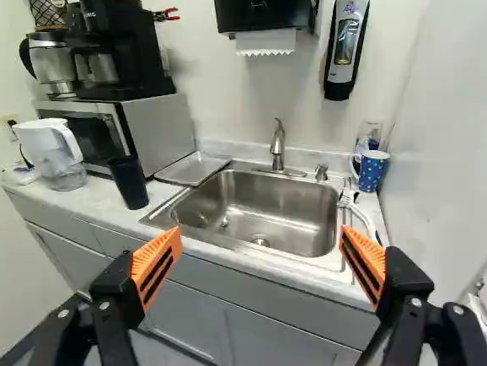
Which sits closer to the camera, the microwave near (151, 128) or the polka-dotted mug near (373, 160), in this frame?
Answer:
polka-dotted mug
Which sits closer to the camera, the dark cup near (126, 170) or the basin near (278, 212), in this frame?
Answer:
dark cup
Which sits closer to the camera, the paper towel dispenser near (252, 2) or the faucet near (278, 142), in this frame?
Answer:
paper towel dispenser
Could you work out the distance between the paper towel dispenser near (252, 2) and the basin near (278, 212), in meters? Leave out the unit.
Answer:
0.740
